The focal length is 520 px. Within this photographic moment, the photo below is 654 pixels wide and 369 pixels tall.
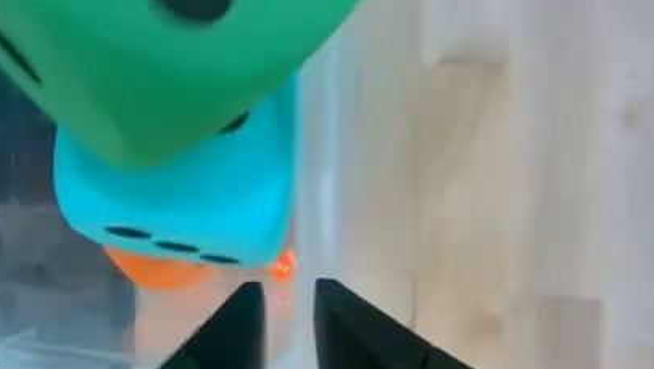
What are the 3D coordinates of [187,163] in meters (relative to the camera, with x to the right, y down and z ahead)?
(-0.044, -0.007, 0.160)

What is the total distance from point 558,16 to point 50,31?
0.870ft

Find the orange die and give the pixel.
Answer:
[179,269]

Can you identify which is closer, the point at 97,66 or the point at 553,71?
the point at 97,66

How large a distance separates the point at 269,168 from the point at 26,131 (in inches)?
6.49

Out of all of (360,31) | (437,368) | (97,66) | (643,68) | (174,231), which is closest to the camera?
(437,368)

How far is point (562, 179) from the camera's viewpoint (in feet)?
0.929

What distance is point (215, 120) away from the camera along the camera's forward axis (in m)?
0.104

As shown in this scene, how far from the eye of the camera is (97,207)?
0.537 ft

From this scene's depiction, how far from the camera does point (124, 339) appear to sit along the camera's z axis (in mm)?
331

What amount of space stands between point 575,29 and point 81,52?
0.262 m

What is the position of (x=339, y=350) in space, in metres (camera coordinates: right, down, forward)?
(0.002, 0.027, 0.085)

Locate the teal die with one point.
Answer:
[179,190]

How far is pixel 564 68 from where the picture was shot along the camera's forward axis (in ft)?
0.939

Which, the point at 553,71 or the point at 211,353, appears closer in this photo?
the point at 211,353

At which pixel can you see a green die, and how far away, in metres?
(139, 31), 0.088 metres

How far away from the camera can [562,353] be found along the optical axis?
278 millimetres

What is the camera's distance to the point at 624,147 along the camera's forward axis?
0.277 meters

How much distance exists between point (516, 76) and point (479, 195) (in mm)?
64

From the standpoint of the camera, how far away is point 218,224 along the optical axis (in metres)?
0.163
